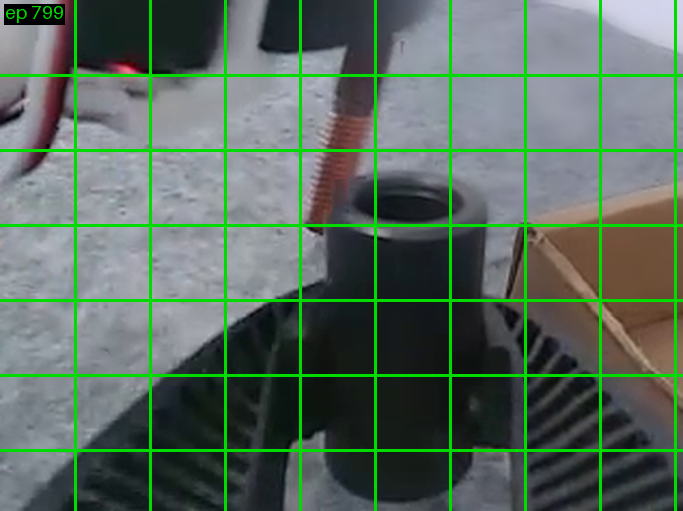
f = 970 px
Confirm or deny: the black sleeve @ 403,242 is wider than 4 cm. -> nope
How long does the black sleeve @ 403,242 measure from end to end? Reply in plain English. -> My estimate is 4.0 cm.
